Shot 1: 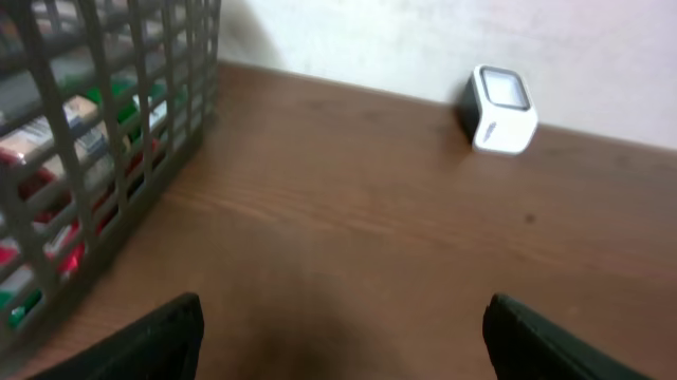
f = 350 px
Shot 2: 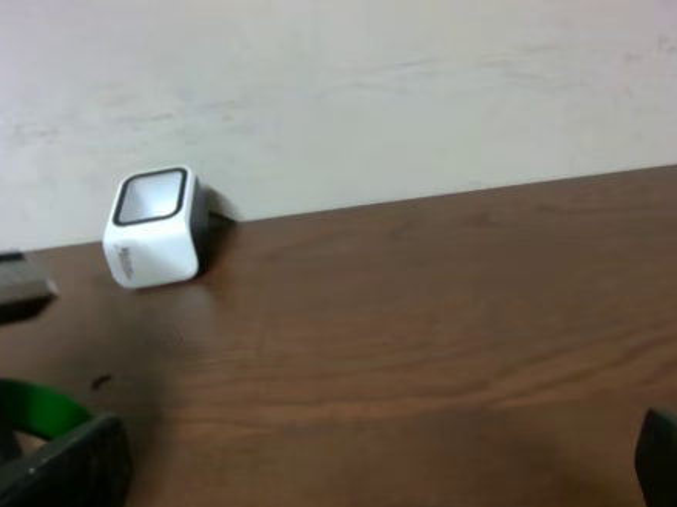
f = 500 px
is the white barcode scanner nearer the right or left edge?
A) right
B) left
B
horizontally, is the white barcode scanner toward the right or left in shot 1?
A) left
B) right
B
